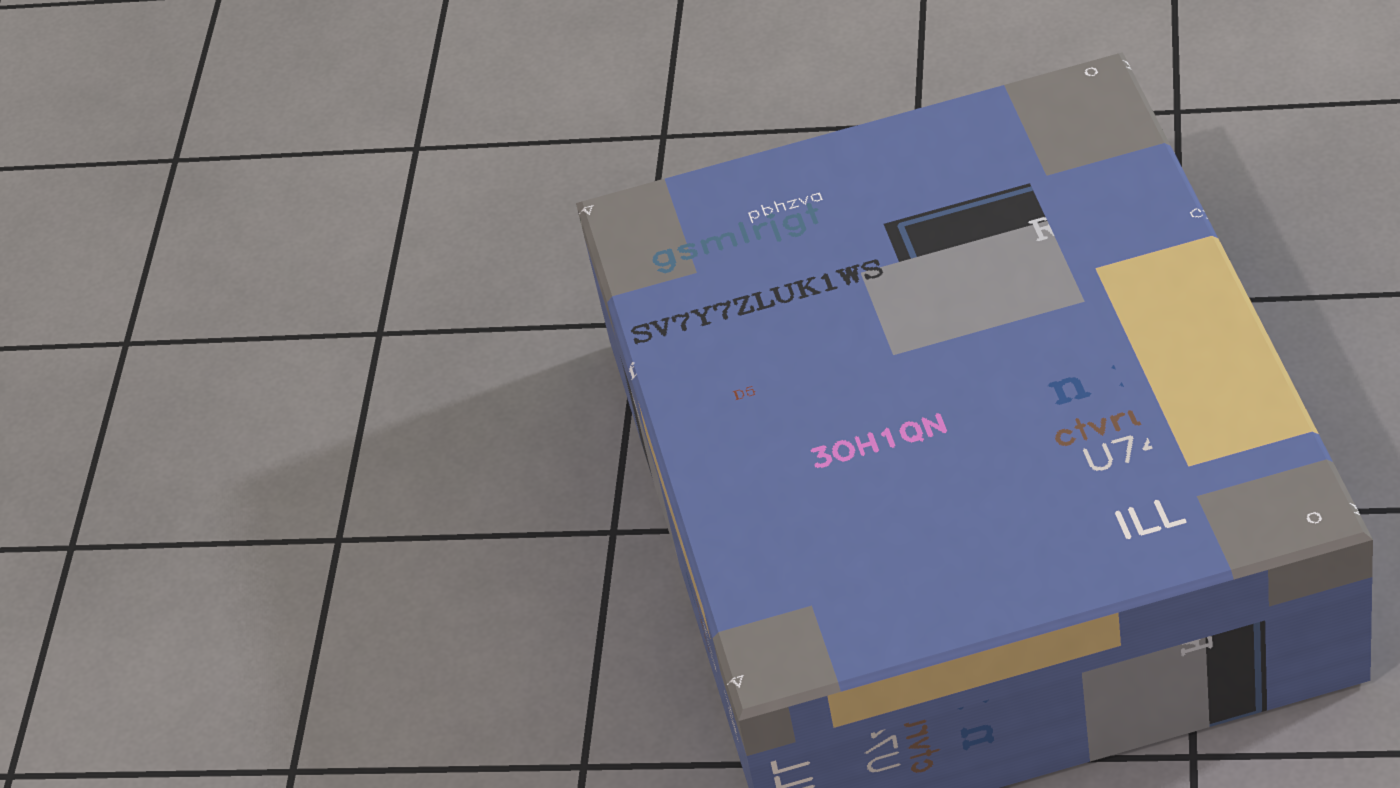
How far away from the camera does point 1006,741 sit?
0.367 m

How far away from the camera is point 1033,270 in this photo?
39.0 cm

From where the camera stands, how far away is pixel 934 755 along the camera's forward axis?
1.201 feet

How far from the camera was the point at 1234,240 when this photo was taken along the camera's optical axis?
427 millimetres

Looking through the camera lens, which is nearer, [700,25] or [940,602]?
[940,602]

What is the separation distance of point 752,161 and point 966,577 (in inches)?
2.94

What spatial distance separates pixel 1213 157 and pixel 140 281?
0.151m

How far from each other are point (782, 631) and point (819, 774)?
0.058ft

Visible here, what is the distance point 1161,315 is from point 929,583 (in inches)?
1.88

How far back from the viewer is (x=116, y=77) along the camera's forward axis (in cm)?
48.3

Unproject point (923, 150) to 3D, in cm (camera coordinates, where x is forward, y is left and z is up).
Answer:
(40.7, -2.8, 3.1)

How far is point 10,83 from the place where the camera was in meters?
0.486

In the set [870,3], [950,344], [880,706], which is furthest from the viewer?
[870,3]

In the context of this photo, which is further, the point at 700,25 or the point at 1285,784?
the point at 700,25

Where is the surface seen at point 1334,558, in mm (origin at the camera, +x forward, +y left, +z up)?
(357, -71, -18)

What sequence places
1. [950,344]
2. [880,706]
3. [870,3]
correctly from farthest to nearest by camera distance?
[870,3]
[950,344]
[880,706]

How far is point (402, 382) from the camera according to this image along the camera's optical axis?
0.432 metres

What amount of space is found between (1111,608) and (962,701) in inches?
0.79

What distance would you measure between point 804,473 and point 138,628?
94mm

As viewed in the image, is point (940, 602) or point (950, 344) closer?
point (940, 602)

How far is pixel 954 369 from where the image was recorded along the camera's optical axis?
0.381 m

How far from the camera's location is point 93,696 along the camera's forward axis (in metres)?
0.404

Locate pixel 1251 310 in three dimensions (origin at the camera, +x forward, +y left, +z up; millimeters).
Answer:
(381, -66, 10)
